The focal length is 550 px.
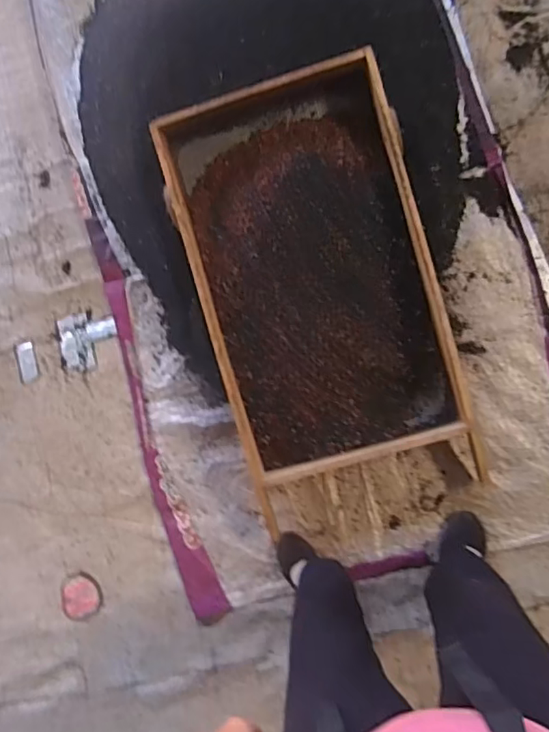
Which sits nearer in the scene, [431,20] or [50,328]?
[431,20]

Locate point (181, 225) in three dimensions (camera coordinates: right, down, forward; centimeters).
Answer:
(-20.3, -30.5, 118.6)

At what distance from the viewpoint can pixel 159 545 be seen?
1.325 meters

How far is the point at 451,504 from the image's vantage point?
1.222 metres

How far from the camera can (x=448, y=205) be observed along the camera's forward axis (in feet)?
4.216

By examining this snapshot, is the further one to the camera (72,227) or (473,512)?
(72,227)

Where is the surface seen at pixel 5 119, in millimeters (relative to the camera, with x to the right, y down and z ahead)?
(-738, -674, 1493)

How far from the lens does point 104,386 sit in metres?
1.393

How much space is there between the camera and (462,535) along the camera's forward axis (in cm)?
121.4

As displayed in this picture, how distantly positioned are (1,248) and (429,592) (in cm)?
134.1

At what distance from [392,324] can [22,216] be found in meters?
1.019

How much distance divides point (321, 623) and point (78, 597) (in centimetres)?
77.4

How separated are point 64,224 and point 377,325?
86.7cm

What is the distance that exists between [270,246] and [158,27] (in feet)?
2.232

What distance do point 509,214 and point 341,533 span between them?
0.836 m

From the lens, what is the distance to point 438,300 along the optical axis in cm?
115.2

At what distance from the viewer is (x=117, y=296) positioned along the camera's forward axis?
4.614 ft

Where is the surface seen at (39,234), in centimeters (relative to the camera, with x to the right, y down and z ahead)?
(-62.6, -35.1, 145.6)

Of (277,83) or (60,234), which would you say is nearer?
(277,83)

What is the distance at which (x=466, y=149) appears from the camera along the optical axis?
1.292 m

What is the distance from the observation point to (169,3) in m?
1.361

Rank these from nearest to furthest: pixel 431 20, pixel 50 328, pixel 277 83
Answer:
pixel 277 83
pixel 431 20
pixel 50 328

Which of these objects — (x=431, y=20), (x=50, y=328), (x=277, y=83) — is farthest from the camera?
(x=50, y=328)
